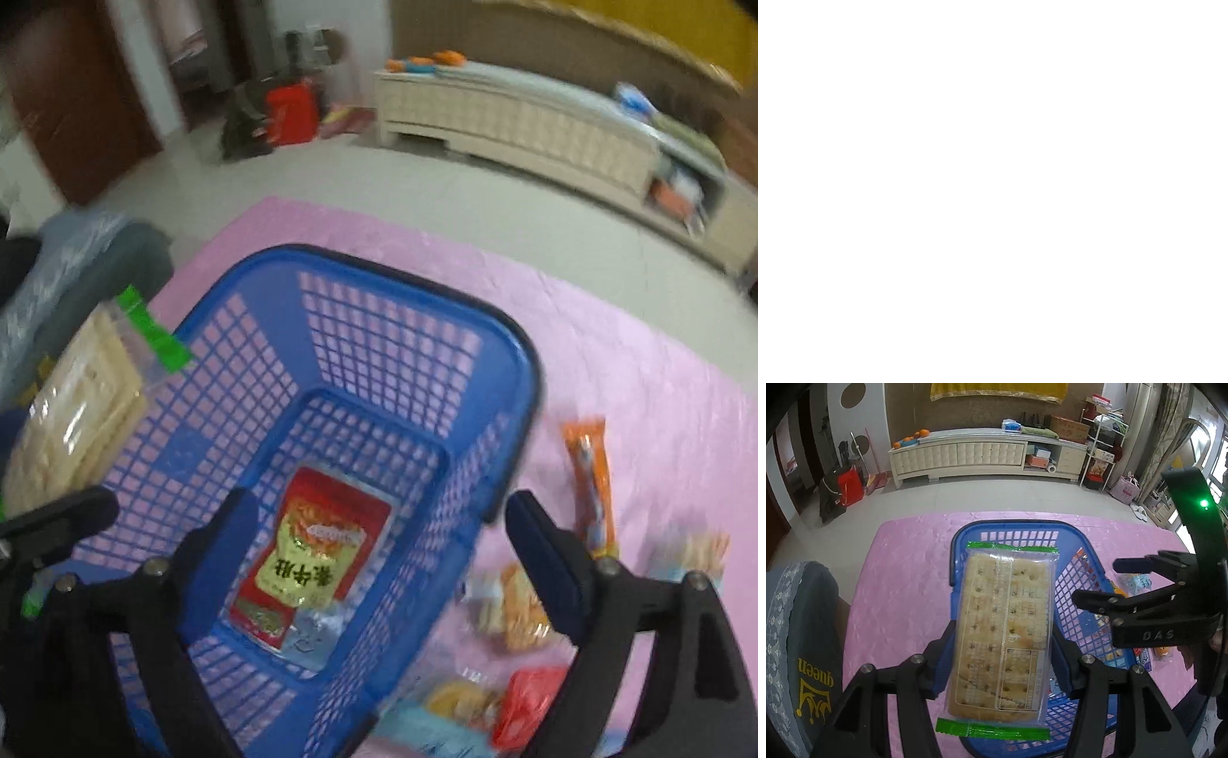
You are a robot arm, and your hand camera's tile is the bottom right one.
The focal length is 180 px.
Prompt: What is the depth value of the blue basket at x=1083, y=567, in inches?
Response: It's about 8.4 inches away.

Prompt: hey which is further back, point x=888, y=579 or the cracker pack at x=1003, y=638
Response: Point x=888, y=579.

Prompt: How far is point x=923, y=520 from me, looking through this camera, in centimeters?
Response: 40.8 centimeters from the camera.

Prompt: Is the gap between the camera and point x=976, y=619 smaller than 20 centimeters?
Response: yes

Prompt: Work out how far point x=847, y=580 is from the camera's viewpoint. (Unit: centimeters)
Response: Maybe 76.1 centimeters.

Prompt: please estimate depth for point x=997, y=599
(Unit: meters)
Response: Roughly 0.105 meters from the viewpoint.

